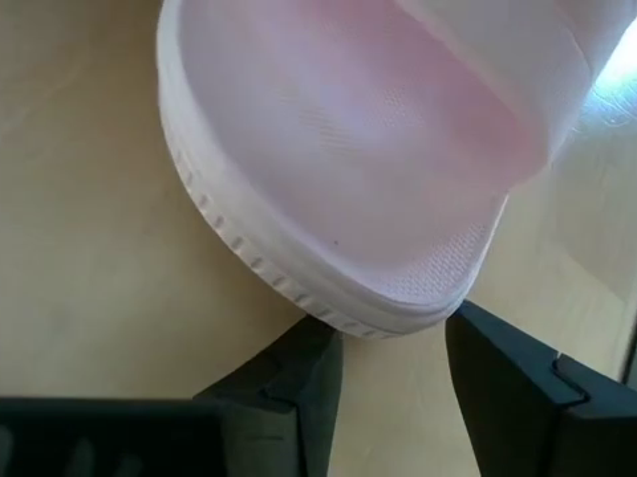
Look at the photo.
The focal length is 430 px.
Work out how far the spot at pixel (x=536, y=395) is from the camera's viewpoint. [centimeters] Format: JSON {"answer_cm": 6.2}
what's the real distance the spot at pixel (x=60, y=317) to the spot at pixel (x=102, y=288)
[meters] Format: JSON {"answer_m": 0.009}
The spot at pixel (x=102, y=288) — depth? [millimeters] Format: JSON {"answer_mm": 94}
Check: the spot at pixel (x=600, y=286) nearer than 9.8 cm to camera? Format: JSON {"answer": false}
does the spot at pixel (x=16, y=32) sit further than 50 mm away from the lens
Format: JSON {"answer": true}
